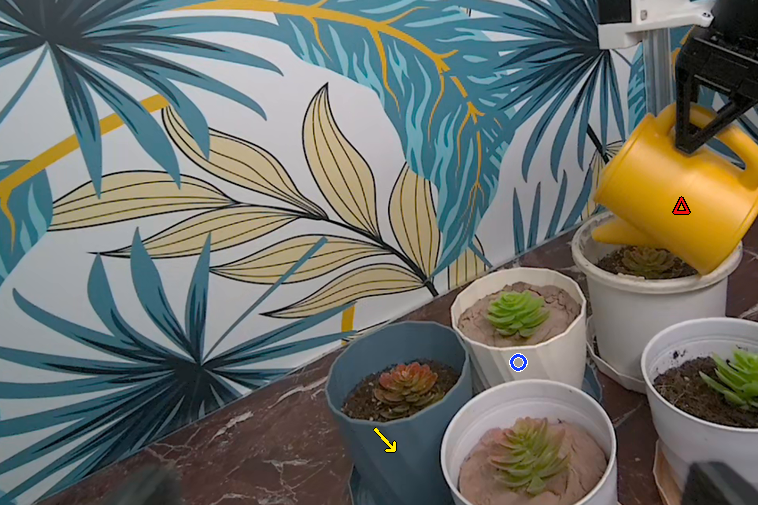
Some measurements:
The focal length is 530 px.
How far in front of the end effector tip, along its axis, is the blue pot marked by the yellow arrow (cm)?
23.7

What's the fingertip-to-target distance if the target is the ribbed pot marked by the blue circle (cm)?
41.3

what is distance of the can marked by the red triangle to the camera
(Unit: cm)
45.8

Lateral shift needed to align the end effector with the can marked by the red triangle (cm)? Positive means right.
+21.8

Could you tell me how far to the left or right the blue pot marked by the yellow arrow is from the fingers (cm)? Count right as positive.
-2.9

